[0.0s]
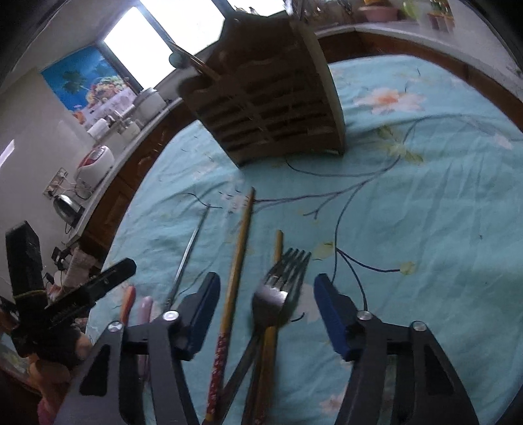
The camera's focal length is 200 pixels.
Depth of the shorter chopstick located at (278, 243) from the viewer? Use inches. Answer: 6.0 in
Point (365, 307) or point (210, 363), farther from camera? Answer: point (210, 363)
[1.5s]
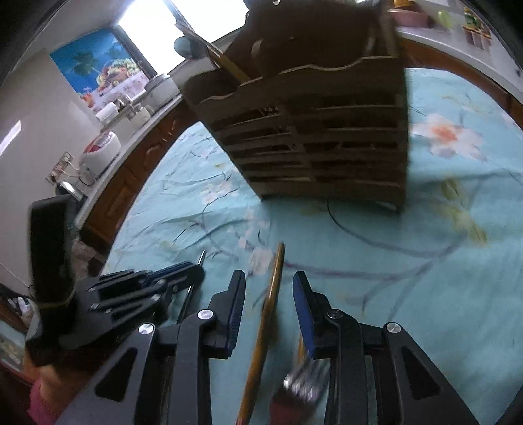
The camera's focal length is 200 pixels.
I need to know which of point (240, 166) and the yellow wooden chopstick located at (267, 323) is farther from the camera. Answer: point (240, 166)
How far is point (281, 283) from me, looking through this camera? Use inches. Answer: 5.5 in
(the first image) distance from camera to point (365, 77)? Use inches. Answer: 9.8 in
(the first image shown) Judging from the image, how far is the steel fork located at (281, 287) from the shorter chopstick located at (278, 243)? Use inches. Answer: 1.4 in
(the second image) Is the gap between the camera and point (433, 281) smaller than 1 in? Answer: no
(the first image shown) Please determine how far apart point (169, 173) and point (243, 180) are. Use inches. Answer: 8.8 in
